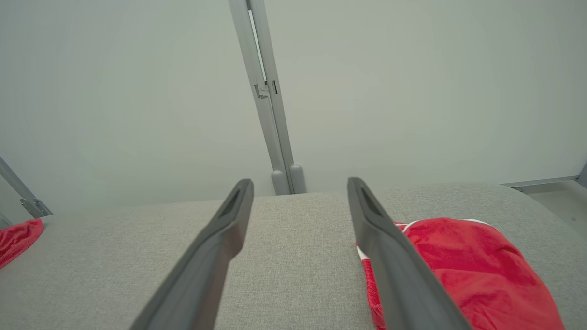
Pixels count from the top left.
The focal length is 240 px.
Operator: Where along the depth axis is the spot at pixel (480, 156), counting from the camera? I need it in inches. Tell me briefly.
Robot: About 27.2 in from the camera.
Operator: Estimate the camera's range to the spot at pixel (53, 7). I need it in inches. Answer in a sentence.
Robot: That's 20.4 in.
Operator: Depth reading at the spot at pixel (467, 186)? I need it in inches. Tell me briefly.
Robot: About 15.9 in from the camera.
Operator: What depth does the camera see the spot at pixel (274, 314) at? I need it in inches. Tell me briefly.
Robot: Close to 9.6 in.
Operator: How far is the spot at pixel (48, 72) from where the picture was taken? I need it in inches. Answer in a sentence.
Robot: It's 23.6 in away.
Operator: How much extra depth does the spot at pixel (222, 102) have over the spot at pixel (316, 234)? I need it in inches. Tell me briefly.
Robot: About 11.6 in.
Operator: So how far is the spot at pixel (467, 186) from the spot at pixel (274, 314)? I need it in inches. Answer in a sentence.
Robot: That's roughly 14.9 in.
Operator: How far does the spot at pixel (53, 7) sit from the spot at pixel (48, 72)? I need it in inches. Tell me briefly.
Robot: 6.8 in
